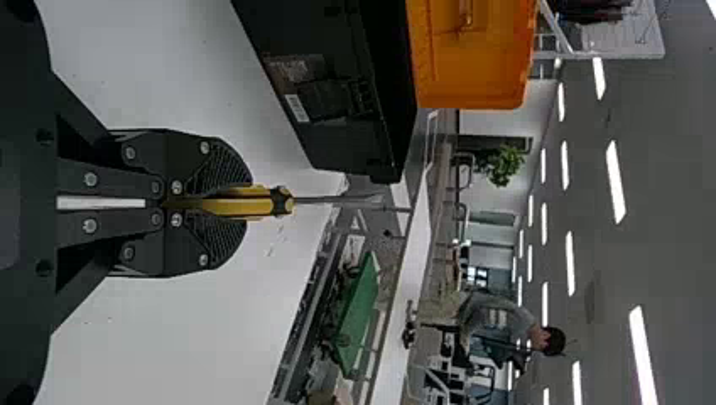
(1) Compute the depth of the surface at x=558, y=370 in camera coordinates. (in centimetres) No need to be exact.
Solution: Around 665 centimetres.
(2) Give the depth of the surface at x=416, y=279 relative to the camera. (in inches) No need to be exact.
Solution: About 70 inches from the camera.
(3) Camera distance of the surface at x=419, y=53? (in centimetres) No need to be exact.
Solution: 61 centimetres.
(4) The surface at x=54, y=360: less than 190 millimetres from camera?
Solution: no
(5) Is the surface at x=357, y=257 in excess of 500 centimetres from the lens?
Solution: no
